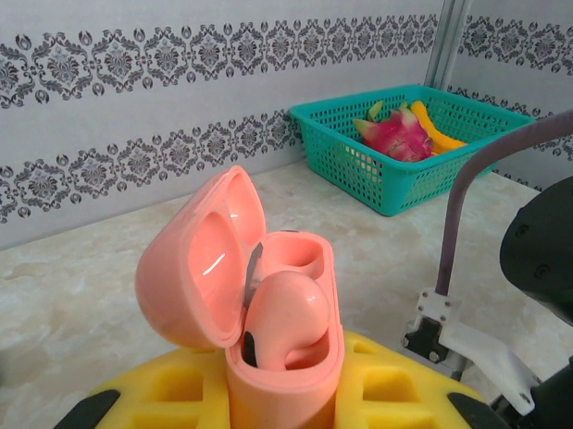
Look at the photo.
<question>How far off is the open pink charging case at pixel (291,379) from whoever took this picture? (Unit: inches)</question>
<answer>2.3 inches.</answer>
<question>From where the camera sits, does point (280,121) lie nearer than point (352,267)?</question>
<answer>No.</answer>
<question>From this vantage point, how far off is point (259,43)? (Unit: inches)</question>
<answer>20.9 inches.</answer>
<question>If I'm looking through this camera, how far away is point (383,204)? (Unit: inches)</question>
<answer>20.7 inches.</answer>
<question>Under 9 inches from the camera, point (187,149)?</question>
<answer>No.</answer>
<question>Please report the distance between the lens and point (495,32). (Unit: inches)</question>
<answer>26.9 inches.</answer>
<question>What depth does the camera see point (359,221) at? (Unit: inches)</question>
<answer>20.9 inches.</answer>
